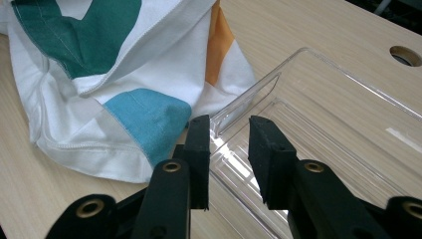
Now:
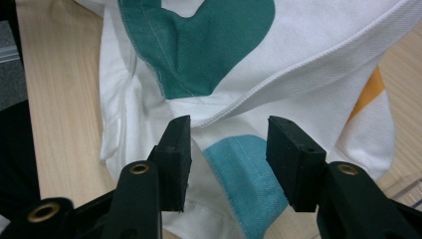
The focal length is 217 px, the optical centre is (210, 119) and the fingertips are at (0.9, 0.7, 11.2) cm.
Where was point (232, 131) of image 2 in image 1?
[125, 88]
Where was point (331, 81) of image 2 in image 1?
[180, 36]
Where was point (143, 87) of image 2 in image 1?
[57, 80]
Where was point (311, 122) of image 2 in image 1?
[185, 71]
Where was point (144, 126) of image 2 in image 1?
[65, 109]
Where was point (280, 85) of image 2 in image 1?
[144, 46]
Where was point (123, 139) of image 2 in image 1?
[45, 118]
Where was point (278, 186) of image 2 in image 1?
[163, 115]
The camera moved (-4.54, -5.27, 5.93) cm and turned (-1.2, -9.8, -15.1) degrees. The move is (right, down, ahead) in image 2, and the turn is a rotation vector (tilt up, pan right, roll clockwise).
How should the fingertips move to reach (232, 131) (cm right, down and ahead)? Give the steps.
In image 1: (125, 88)
Lens distortion: small
Corrected for the turn = (125, 88) rotated by (1.2, 9.8, 15.1) degrees = (176, 69)
Parallax in y = 69 - 131 = -62 px
Pixels from centre = 69 - 119 = -50 px
Depth = (focal length * move down - pixels from centre * move ahead) / parallax = (217 * (-5.27) - (-50) * 5.93) / (-62) = (-1143.59 - (-296.5)) / (-62) = -847.09 / (-62) = 13.7 cm
Right of the camera = (x - centre x) * depth / focal length = (232 - 210) * 13.7 / 217 = 1.4 cm
Down from the camera = (y - centre y) * depth / focal length = (131 - 119) * 13.7 / 217 = 0.8 cm
Offset = (right, down, depth) - fingertips = (1.4, 0.8, 13.7) - (0.9, 0.7, 11.2) = (0.5, 0.1, 2.5) cm
Between the fingers? no
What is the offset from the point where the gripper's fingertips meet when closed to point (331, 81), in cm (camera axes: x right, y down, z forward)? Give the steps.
In image 1: (180, 36)
Lens distortion: small
Corrected for the turn = (180, 36) rotated by (1.2, 9.8, 15.1) degrees = (240, 31)
Parallax in x = 240 - 331 = -91 px
Pixels from centre = 240 - 210 = 30 px
Depth = (focal length * move right - pixels from centre * move ahead) / parallax = (217 * (-4.54) - 30 * 5.93) / (-91) = (-985.18 - 177.9) / (-91) = -1163.08 / (-91) = 12.8 cm
Right of the camera = (x - centre x) * depth / focal length = (331 - 210) * 12.8 / 217 = 7.1 cm
Down from the camera = (y - centre y) * depth / focal length = (81 - 119) * 12.8 / 217 = -2.2 cm
Offset = (right, down, depth) - fingertips = (7.1, -2.2, 12.8) - (0.9, 0.7, 11.2) = (6.2, -2.9, 1.6) cm
Between the fingers? no
